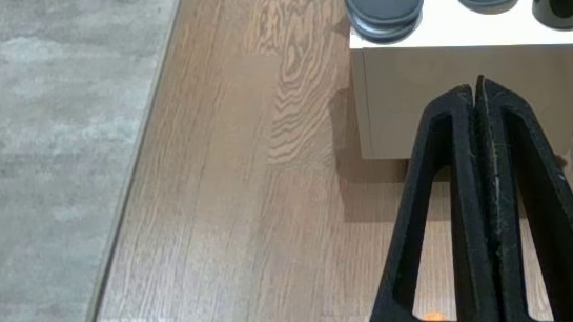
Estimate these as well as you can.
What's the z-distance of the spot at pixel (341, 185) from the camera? It's roughly 1.34 meters from the lens.
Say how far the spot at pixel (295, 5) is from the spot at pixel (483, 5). ~0.72 meters
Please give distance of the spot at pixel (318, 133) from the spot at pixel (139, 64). Around 0.46 meters.
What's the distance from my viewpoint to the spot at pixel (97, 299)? That's 1.28 meters.
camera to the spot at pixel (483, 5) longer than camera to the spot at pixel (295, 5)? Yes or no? no
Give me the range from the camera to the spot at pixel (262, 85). About 1.51 meters from the camera.
